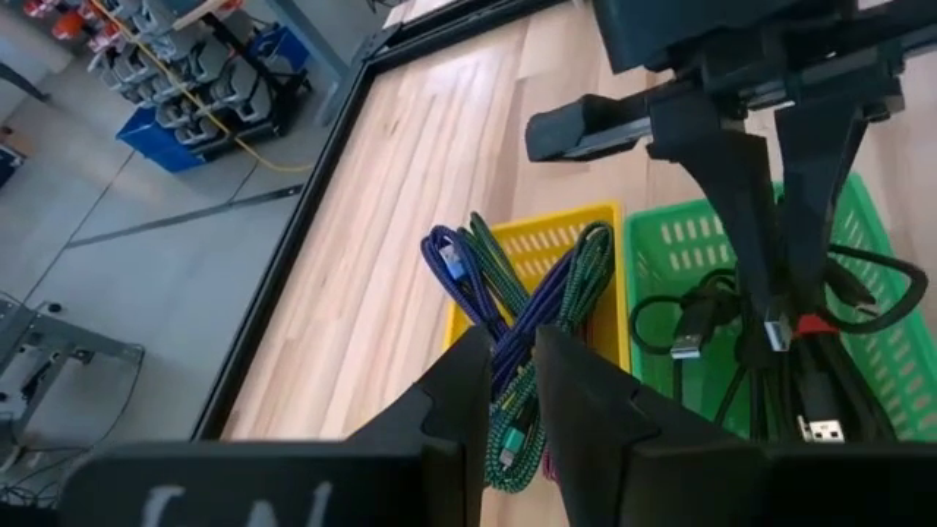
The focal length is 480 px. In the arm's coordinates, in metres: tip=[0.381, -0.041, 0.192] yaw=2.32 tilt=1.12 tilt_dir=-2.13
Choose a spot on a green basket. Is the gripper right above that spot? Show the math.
Green basket: at (678, 246)
Going straight down, the gripper lands at: (667, 524)
Gap right in the image ≈ 0.049 m
Gap up in the image ≈ 0.136 m
Image right, in the arm's axes = (cos(yaw), sin(yaw)) = (cos(2.32), sin(2.32)) = (-0.681, 0.732)
Image up, in the arm's axes = (-sin(yaw), cos(yaw)) = (-0.732, -0.681)
Move = gap right * image right + gap up * image up = 0.049 * (-0.681, 0.732) + 0.136 * (-0.732, -0.681) = (-0.133, -0.057) m
Goal = tip + move = (0.381, -0.041) + (-0.133, -0.057) = (0.248, -0.098) m
Distance to move = sqrt((-0.133)^2 + (-0.057)^2) = 0.145 m
Lined up (within 0.02 m)? 0.145 >= 0.02, so no
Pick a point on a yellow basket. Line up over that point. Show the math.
Yellow basket: at (538, 239)
Going straight down, the gripper lands at: (667, 524)
Gap right in the image ≈ -0.034 m
Gap up in the image ≈ 0.169 m
Image right, in the arm's axes = (cos(yaw), sin(yaw)) = (cos(2.32), sin(2.32)) = (-0.681, 0.732)
Image up, in the arm's axes = (-sin(yaw), cos(yaw)) = (-0.732, -0.681)
Move = gap right * image right + gap up * image up = -0.034 * (-0.681, 0.732) + 0.169 * (-0.732, -0.681) = (-0.101, -0.140) m
Goal = tip + move = (0.381, -0.041) + (-0.101, -0.140) = (0.280, -0.181) m
Distance to move = sqrt((-0.101)^2 + (-0.140)^2) = 0.173 m
Lined up before the move (within 0.02 m)? 0.173 >= 0.02, so no
